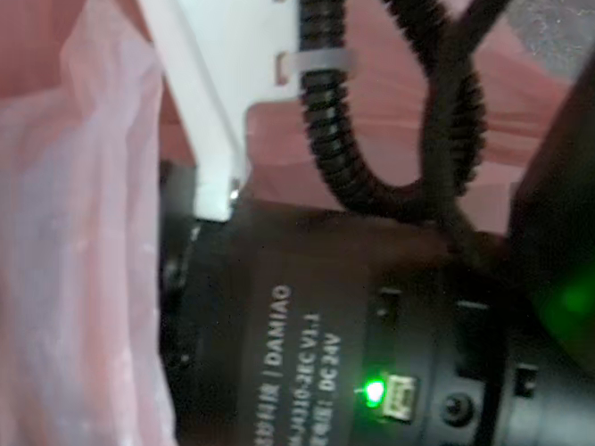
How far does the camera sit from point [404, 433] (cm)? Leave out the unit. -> 10.6
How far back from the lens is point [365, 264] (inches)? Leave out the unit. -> 4.5
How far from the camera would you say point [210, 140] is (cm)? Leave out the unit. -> 11.0
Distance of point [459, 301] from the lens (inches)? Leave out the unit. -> 4.4
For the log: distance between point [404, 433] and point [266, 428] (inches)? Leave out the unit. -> 0.9
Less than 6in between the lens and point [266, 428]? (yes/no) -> Yes
